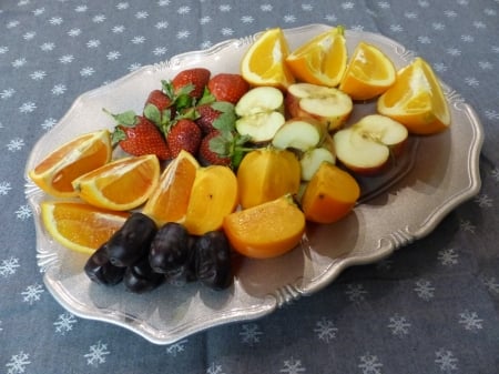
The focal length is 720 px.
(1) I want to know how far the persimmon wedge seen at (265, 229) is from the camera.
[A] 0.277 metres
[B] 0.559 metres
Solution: B
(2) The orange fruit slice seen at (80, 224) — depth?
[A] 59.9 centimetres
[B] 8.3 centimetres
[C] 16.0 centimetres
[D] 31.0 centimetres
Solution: A
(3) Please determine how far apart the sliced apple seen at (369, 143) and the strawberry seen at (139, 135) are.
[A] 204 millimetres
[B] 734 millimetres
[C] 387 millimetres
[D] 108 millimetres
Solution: A
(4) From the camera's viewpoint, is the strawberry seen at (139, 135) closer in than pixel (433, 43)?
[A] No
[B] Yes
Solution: B
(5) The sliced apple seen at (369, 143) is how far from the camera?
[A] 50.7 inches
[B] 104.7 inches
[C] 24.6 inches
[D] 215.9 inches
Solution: C
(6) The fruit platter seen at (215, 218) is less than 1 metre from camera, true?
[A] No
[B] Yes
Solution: B
